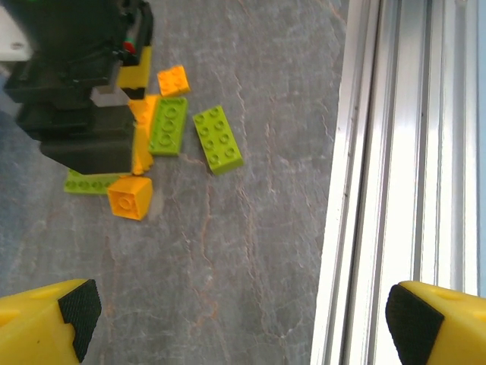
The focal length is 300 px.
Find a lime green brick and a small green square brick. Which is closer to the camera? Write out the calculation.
Lime green brick: at (223, 156), depth ≈ 28.5 cm
Small green square brick: at (169, 118), depth ≈ 32.0 cm
Depths: 28.5 < 32.0
Closer: lime green brick
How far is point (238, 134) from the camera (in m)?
0.311
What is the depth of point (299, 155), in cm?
29.2
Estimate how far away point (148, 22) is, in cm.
22.3
